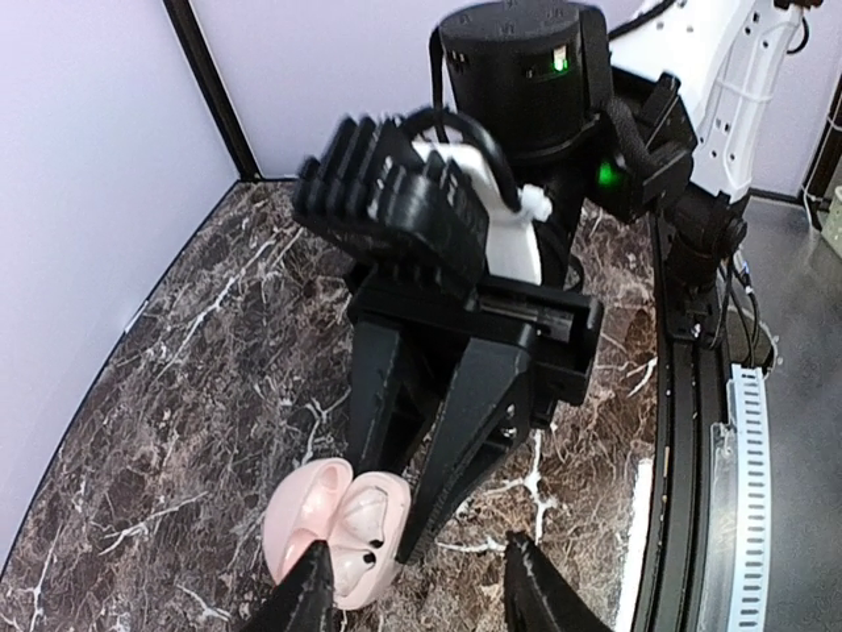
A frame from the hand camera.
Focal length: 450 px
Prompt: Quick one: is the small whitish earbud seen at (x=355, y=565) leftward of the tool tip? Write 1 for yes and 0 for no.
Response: 1

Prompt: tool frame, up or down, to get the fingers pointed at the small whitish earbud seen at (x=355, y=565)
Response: Down.

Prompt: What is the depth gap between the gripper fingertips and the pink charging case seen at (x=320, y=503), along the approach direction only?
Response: 3.3 cm.

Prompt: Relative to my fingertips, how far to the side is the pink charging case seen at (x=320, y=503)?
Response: 3.1 cm to the left.

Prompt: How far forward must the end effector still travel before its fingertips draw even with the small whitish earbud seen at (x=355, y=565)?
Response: 2.0 cm.

